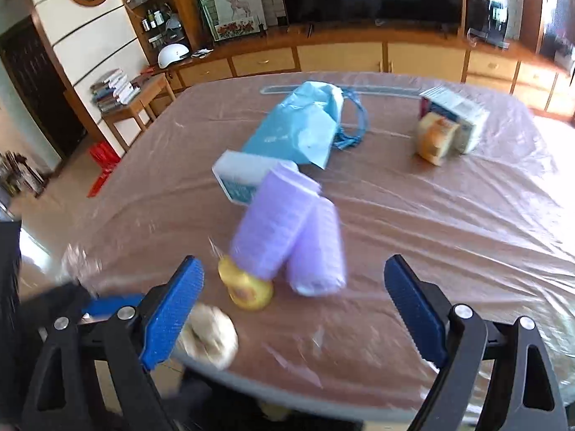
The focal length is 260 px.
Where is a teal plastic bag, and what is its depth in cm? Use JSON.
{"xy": [299, 130], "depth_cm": 24.5}
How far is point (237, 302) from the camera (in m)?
0.187
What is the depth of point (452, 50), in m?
1.219
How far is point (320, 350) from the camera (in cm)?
16.2
